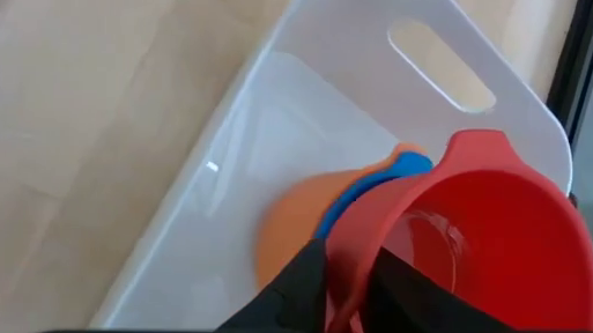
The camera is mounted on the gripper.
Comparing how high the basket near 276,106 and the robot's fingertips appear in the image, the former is higher.
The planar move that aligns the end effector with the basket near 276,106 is 0.9 in left and 1.2 in up.
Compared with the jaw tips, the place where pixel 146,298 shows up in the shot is lower.
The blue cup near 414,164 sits 1.9 in from the gripper's fingertips.
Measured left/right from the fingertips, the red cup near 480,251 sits 2.1 in right.
